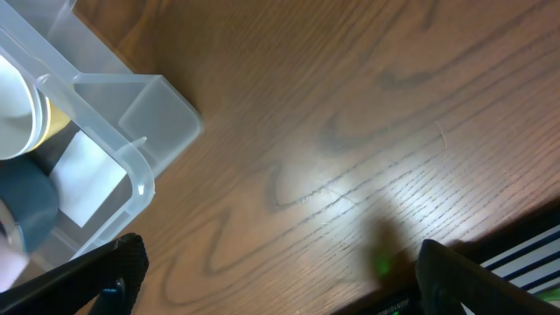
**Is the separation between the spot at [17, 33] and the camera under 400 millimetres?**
Yes.

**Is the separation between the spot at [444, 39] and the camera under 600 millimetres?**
Yes.

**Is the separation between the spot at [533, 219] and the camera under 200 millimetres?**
No.

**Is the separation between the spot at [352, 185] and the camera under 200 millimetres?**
No.

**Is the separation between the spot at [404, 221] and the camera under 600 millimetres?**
Yes.

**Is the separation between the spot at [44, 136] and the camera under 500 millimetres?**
Yes.

